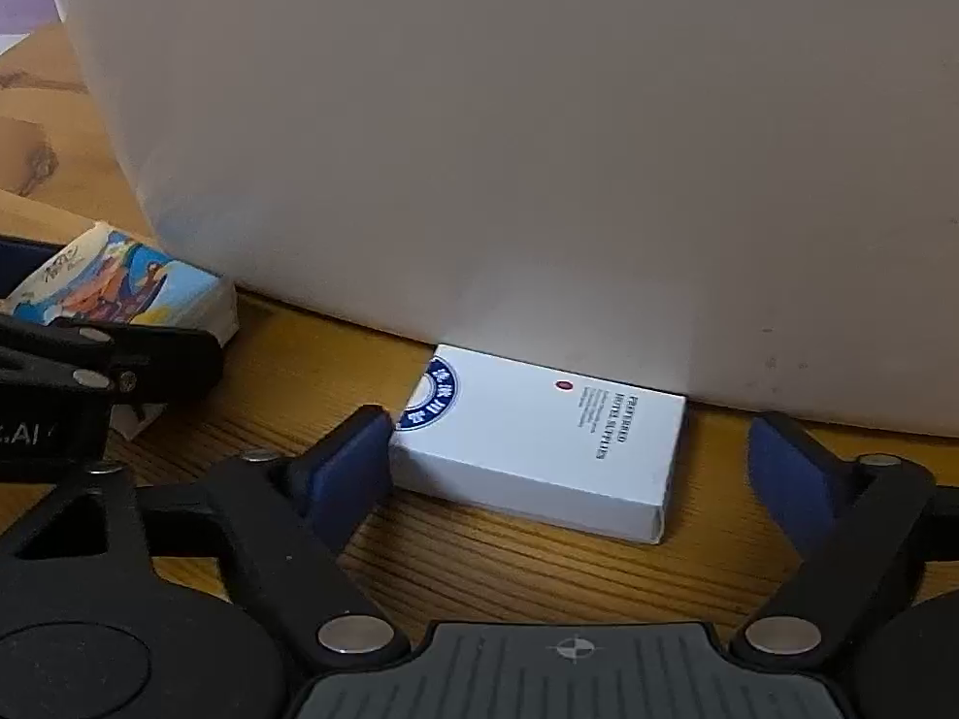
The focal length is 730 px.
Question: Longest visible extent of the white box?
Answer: around 5.8 cm

